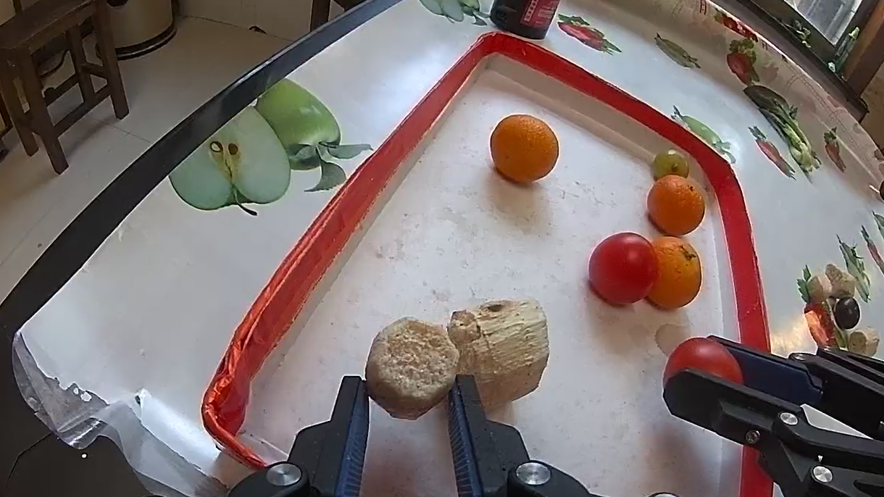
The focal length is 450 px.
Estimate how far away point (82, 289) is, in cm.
12.7
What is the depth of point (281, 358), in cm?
14.8
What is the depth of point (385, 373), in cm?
10.9
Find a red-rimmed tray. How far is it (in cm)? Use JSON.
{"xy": [321, 248], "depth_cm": 15.2}
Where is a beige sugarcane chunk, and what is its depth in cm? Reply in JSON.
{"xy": [502, 340], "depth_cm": 13.1}
